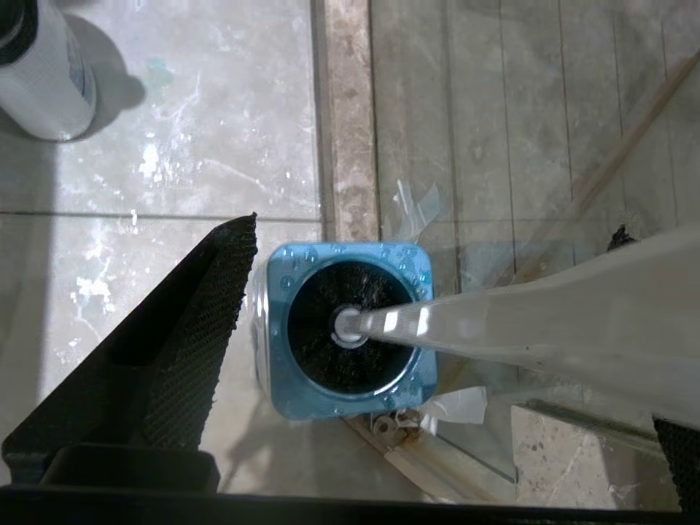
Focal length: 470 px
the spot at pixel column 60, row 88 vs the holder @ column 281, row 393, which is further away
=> the spot at pixel column 60, row 88
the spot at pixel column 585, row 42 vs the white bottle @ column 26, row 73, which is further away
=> the spot at pixel column 585, row 42
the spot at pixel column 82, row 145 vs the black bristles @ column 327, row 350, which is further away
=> the spot at pixel column 82, row 145
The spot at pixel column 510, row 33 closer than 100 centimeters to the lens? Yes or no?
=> yes
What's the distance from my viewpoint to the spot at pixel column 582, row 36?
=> about 54.4 centimeters
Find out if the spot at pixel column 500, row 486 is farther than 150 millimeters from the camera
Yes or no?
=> yes
